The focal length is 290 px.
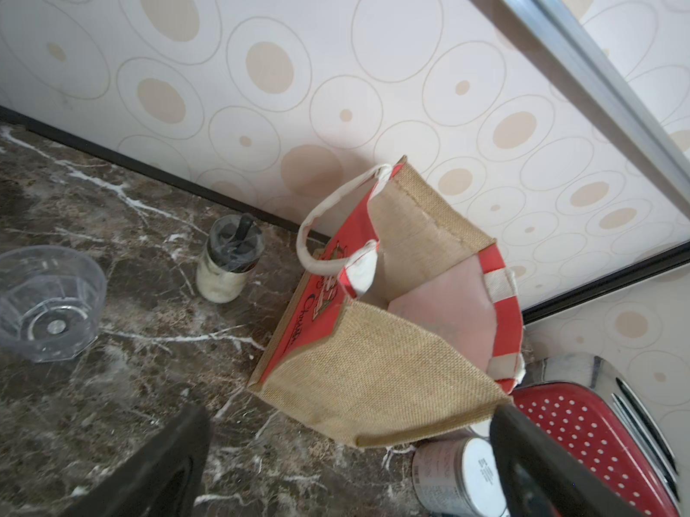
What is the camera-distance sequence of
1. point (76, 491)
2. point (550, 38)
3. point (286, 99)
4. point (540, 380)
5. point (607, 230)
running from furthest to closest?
point (607, 230) > point (540, 380) > point (286, 99) > point (550, 38) > point (76, 491)

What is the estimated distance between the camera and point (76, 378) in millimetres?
296

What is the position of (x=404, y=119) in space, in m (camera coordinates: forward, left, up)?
(0.417, -0.087, 0.188)

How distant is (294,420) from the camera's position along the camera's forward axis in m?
0.38

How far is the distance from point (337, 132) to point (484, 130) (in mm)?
221

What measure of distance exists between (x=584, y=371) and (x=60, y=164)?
2.834 ft

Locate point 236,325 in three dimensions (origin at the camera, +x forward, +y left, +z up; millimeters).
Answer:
(404, 150, -86)

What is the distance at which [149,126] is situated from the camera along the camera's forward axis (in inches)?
16.60

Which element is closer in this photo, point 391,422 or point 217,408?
point 391,422

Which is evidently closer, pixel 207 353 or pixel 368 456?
pixel 207 353

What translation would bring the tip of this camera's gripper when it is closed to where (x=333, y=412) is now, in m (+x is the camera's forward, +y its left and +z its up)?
(0.228, 0.014, -0.111)

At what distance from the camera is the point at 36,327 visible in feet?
0.96

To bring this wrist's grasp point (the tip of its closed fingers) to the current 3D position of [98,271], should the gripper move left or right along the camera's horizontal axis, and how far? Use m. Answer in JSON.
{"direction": "left", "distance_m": 0.229}

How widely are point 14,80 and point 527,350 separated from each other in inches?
42.44

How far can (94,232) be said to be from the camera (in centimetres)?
36.6

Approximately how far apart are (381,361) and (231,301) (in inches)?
9.57

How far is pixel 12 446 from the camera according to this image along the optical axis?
0.839 ft

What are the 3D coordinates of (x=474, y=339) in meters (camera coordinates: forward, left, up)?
(0.365, -0.164, -0.096)

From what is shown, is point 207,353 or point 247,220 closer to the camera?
point 247,220

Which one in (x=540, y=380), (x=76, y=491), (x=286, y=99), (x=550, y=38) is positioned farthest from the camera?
(x=540, y=380)

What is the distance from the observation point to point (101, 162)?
0.41 m

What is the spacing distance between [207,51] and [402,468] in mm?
589

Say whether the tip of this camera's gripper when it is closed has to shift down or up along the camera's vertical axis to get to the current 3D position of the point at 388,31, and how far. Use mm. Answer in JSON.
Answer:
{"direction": "up", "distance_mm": 295}

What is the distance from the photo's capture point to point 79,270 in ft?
0.91

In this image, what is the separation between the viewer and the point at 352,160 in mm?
472

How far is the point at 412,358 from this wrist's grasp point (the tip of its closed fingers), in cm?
18.3

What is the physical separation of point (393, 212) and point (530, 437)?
1.142 feet
